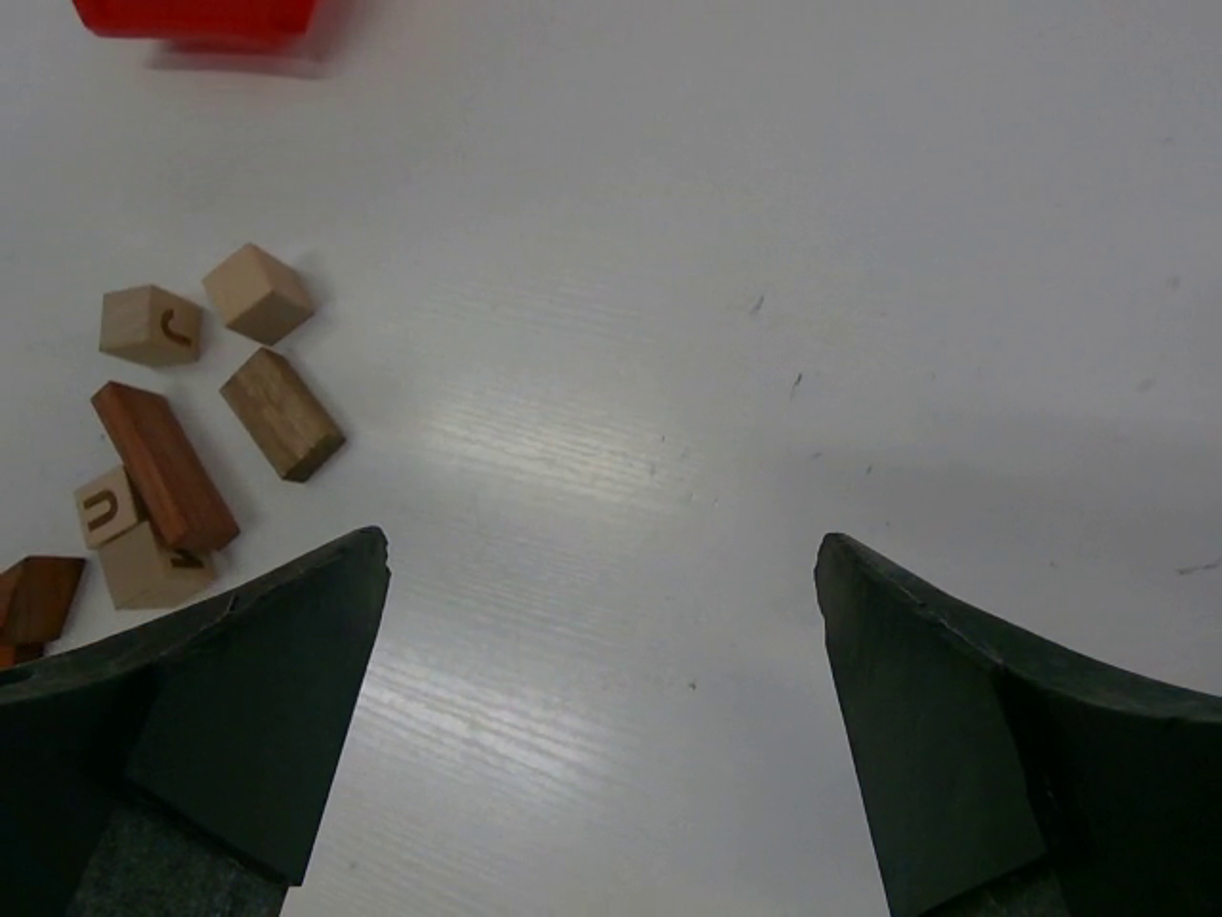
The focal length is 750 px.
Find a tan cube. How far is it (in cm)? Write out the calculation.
Location: (254, 291)
Edge pixels: (224, 321), (293, 269)
Apparent size = √((293 - 224)² + (321 - 269)²) = 86 px
Real size ≈ 4.1 cm
Distance from the camera = focal length × real size / apparent size = 750 × 4.1 / 86 = 35.8 cm
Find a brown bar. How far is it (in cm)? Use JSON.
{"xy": [281, 411], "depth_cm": 33.2}
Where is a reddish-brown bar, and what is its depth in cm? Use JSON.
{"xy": [165, 465], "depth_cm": 33.2}
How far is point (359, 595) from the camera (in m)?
0.134
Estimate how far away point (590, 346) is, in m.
0.316
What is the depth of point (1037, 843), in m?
0.068
